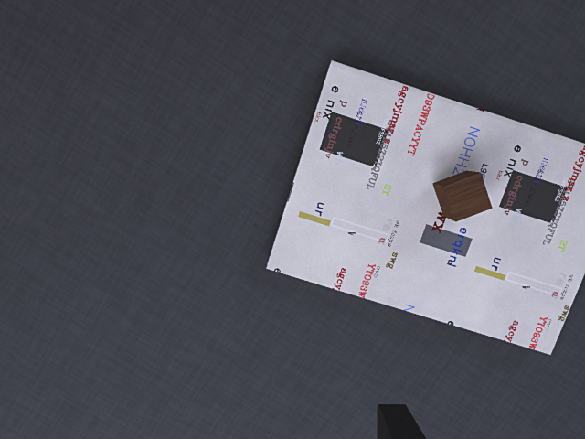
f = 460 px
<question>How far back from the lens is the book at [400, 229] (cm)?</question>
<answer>About 30.2 cm</answer>
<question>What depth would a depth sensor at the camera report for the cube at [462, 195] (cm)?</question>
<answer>About 27.6 cm</answer>
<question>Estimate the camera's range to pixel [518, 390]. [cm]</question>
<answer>About 33.1 cm</answer>
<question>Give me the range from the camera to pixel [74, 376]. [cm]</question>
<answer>About 32.9 cm</answer>
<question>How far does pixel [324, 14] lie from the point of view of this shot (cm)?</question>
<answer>About 29.3 cm</answer>
